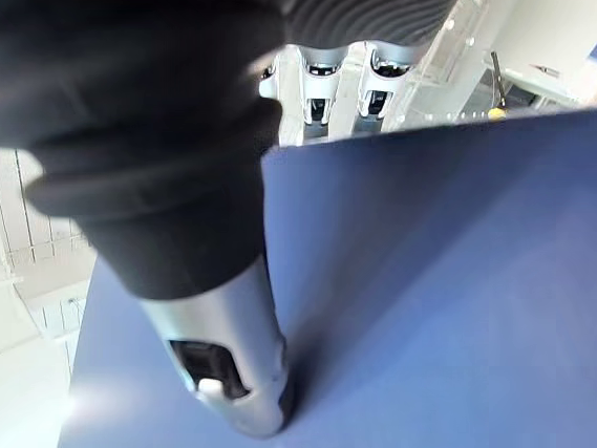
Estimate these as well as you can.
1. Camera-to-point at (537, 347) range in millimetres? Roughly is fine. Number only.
67
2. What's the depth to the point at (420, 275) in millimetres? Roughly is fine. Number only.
93
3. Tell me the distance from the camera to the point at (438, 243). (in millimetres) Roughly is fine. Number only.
99
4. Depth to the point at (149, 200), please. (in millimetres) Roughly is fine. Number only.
60
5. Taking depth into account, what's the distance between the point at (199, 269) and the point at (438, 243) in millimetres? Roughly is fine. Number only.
70
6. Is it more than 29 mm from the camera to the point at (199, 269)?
yes
